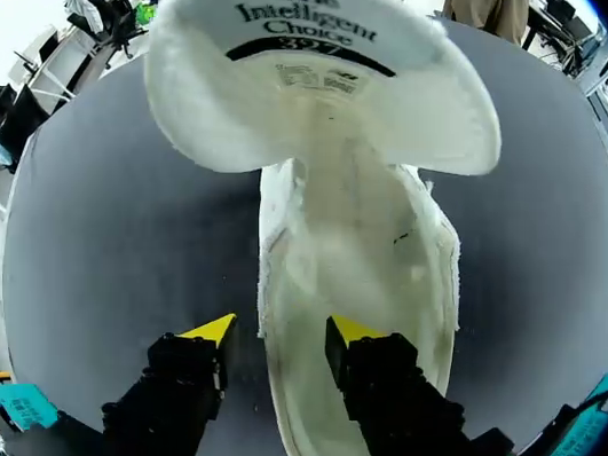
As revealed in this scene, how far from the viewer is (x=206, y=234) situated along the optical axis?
186mm

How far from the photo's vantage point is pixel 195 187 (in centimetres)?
19.8

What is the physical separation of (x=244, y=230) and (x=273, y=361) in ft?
0.326

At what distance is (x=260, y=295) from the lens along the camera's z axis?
15.2cm

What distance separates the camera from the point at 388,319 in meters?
0.139

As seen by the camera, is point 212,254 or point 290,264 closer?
point 290,264

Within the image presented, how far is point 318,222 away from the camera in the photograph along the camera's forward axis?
15.6 cm

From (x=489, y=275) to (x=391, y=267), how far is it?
0.332 feet

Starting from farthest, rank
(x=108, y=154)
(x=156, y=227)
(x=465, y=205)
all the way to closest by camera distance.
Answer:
(x=108, y=154) > (x=156, y=227) > (x=465, y=205)

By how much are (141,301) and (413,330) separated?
0.223 m

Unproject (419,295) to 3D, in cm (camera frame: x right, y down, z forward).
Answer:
(7.6, 4.3, 14.0)

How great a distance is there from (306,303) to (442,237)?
0.102 meters

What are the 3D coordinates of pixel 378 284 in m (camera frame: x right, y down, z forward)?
(0.047, 0.036, 0.145)

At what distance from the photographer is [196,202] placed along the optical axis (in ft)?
0.636

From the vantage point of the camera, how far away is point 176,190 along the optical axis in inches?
7.83

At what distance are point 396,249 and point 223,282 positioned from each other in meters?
0.128

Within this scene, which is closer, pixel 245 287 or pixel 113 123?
pixel 245 287

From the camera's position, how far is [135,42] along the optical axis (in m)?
1.630

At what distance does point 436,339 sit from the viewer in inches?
5.17

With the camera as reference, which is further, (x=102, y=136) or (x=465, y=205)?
(x=102, y=136)

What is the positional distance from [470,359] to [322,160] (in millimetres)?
197

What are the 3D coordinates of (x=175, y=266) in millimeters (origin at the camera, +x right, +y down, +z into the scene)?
(-108, 33, 183)

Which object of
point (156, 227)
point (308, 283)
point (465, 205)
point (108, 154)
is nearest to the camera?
point (308, 283)
